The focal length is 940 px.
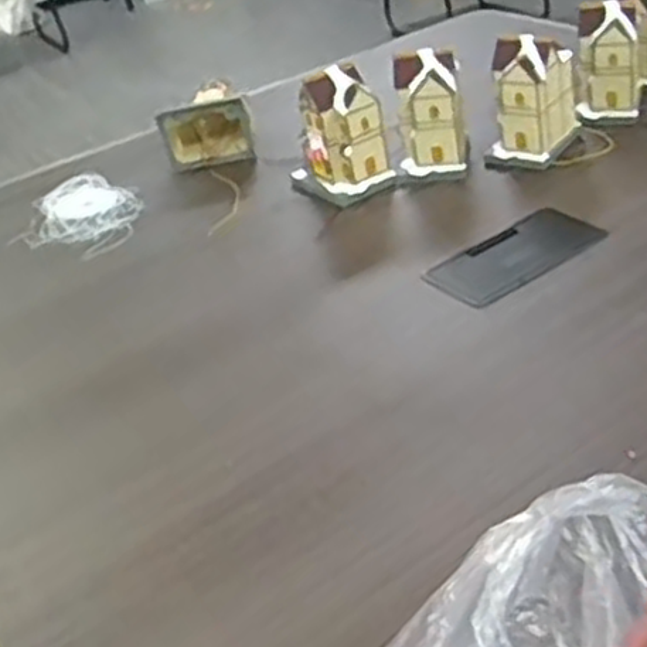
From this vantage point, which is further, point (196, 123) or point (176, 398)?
point (196, 123)

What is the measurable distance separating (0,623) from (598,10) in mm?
828

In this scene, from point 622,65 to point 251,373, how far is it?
0.55 meters

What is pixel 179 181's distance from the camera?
1.10 meters

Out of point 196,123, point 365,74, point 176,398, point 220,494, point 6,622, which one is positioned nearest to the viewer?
point 6,622

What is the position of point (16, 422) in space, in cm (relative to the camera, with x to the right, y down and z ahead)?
(-23.0, 7.4, 75.6)

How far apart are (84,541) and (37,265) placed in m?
0.42

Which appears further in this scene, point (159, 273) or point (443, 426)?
point (159, 273)

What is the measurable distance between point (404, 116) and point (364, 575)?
22.17 inches

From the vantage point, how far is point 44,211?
107.2 centimetres

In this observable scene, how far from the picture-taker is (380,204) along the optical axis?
3.197ft

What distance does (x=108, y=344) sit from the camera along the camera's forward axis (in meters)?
0.83

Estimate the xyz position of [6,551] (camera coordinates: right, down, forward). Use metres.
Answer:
(-0.199, 0.144, 0.638)

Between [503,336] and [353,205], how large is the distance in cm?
29.9

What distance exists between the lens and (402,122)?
97.7cm

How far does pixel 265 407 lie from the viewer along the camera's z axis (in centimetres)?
73.5

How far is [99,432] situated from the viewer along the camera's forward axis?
0.73 m

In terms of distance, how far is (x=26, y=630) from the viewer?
57.8 cm

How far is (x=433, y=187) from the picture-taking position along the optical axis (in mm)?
996

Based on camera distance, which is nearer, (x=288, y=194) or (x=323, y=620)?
(x=323, y=620)

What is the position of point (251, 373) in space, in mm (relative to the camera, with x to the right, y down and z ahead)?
(-56, 39, 777)

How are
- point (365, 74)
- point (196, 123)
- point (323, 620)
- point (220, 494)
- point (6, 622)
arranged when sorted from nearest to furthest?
point (323, 620) → point (6, 622) → point (220, 494) → point (365, 74) → point (196, 123)

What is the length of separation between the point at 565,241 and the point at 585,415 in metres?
0.25
